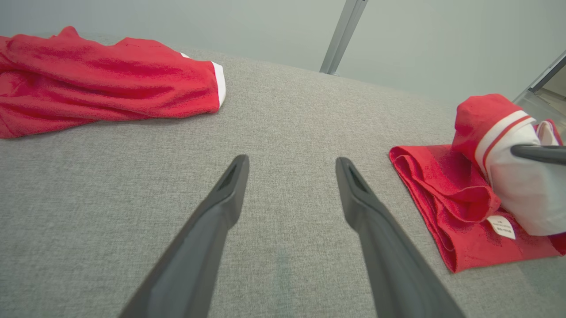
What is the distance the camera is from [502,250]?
0.632 ft

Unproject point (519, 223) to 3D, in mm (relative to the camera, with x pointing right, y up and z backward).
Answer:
(240, -71, -205)

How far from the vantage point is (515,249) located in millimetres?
198

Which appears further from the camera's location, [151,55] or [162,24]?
[162,24]

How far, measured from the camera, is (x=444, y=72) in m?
0.771

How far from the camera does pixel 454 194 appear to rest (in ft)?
0.665

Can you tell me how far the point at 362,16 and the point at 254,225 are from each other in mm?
690

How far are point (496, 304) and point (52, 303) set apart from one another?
0.315 meters

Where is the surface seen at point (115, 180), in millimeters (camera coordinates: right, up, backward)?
(-121, -20, -152)

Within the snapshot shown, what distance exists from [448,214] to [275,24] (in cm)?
59.9

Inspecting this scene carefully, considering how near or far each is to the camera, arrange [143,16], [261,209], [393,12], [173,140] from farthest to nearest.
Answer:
[393,12] → [143,16] → [173,140] → [261,209]

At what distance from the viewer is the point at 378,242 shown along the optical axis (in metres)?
0.065

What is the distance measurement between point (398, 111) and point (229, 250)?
0.335m

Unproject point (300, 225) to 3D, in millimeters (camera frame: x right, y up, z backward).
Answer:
(14, -56, -168)

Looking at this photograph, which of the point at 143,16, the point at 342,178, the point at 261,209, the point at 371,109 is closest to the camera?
the point at 342,178

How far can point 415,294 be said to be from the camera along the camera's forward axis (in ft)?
0.168

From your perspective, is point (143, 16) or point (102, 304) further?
point (143, 16)

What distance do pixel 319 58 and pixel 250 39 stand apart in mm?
219

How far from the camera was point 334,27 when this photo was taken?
2.024 ft

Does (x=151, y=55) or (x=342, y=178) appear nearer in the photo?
(x=342, y=178)

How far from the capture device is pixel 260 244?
0.151m

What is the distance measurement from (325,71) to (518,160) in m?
0.598

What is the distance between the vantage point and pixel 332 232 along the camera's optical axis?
0.561ft
